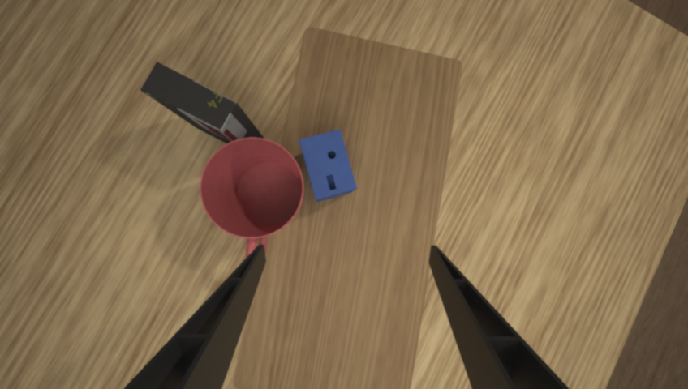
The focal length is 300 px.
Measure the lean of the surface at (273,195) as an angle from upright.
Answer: Roughly 90°.
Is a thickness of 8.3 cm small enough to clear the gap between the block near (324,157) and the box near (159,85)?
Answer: No.
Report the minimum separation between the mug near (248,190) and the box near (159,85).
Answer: Roughly 0.4 cm.
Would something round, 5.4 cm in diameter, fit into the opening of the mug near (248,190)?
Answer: Yes.
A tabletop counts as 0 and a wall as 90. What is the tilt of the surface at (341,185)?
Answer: Roughly 0°.
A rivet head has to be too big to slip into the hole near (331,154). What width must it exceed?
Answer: Roughly 0.9 cm.
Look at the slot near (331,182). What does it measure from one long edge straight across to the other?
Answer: Roughly 0.7 cm.
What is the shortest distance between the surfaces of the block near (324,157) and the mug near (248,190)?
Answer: Roughly 0.7 cm.
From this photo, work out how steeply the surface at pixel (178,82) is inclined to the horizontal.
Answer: Roughly 0°.
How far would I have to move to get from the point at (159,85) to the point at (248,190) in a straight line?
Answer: Roughly 14.9 cm.
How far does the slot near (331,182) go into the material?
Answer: Roughly 1.2 cm.
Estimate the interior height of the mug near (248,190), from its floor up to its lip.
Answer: Roughly 9.3 cm.
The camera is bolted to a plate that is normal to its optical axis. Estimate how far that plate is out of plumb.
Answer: Roughly 84°.
